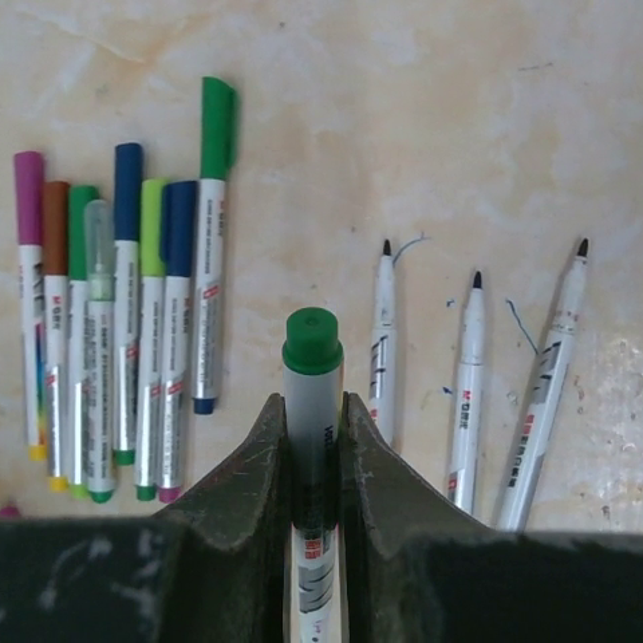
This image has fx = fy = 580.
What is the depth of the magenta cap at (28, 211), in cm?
25.8
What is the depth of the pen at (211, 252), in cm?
24.4
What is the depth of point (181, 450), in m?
0.260
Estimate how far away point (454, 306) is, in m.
0.233
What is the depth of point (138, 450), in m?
0.256
